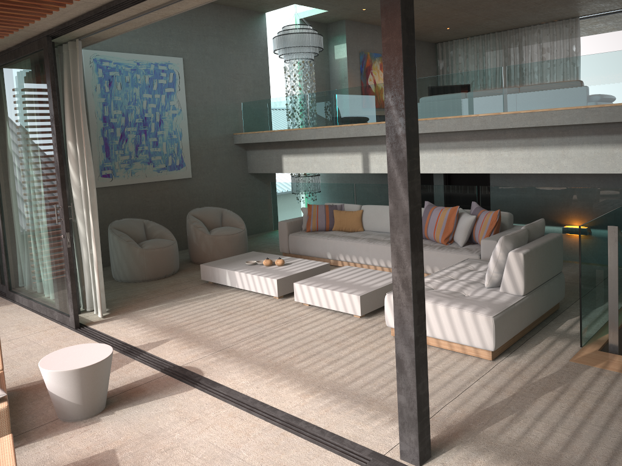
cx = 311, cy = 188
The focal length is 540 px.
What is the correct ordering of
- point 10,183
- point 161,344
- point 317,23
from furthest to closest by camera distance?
point 317,23
point 10,183
point 161,344

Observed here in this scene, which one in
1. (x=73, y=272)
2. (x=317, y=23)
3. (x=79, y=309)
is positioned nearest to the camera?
(x=73, y=272)

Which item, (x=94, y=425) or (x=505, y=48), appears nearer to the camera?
(x=94, y=425)

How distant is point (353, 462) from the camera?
2967mm

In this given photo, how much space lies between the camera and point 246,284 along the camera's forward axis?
631cm

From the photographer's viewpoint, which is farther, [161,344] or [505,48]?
[505,48]

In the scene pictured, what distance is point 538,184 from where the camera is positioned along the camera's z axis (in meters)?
8.24

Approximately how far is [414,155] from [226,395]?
2.26m

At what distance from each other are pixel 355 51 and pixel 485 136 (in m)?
5.49

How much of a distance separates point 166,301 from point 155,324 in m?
0.78

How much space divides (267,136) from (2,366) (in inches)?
243

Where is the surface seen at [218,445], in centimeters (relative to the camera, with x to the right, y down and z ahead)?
(-55, 154, 321)

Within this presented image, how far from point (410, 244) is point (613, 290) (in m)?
2.38

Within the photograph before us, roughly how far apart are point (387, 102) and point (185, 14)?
7.38m

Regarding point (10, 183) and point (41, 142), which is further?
point (10, 183)

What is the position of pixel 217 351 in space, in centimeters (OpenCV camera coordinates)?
(-81, 141, 462)

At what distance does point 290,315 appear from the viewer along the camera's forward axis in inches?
215

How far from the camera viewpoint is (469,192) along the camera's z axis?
25.5 feet

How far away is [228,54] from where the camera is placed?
32.5 feet

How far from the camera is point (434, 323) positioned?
4354 millimetres

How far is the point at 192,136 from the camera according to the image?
9.35 m

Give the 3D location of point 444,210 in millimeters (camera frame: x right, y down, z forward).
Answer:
(1658, 277, 6675)

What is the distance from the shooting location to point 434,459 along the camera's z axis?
2.92m
